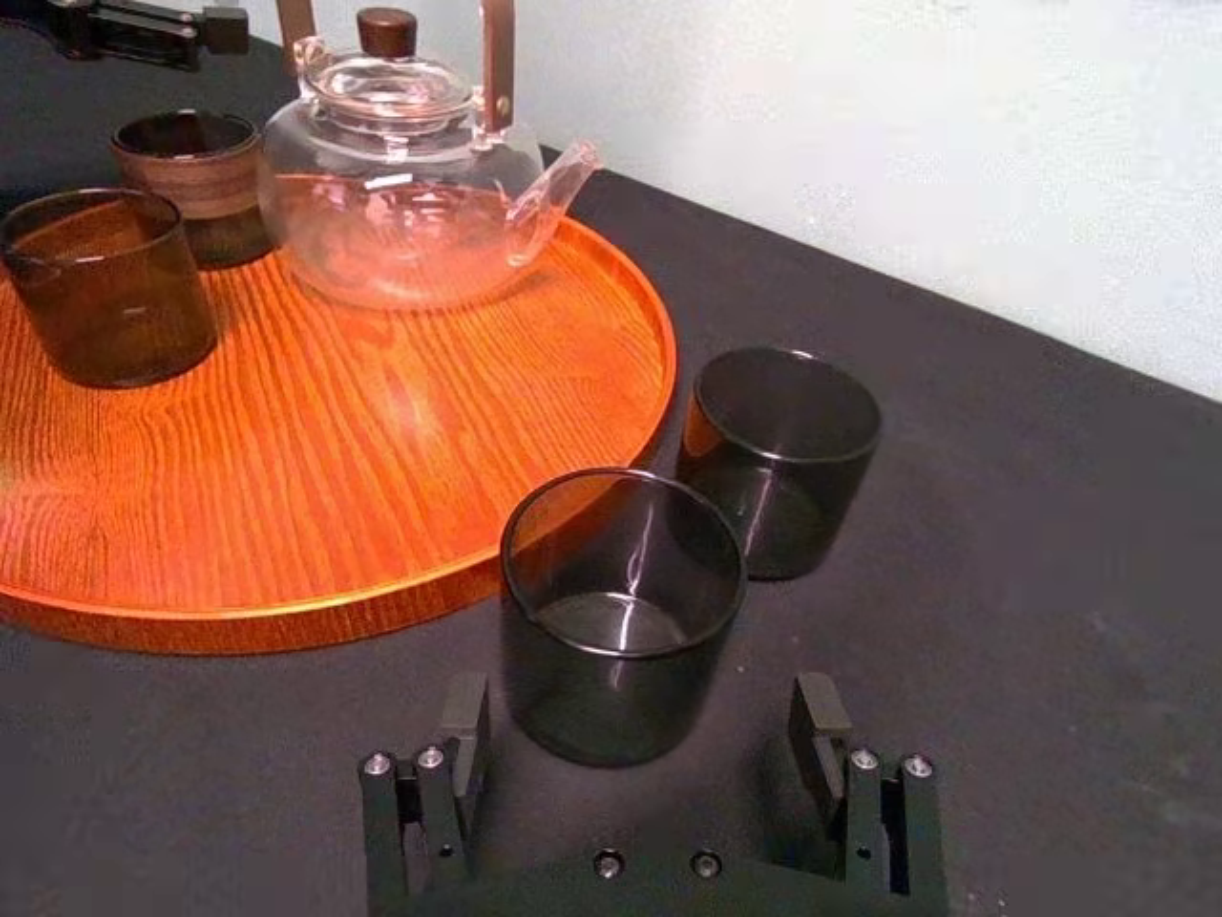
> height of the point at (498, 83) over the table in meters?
Its height is 0.107 meters.
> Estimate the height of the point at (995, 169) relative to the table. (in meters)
Its height is 0.071 meters.
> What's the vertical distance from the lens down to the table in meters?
It's 0.205 meters up.
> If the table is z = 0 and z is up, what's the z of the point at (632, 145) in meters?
Its height is 0.017 meters.
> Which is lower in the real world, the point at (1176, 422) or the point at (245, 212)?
It's the point at (1176, 422).
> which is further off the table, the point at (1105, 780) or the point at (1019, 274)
It's the point at (1019, 274).
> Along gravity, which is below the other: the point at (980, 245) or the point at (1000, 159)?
The point at (980, 245) is lower.
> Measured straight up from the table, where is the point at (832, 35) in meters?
It's 0.114 meters up.
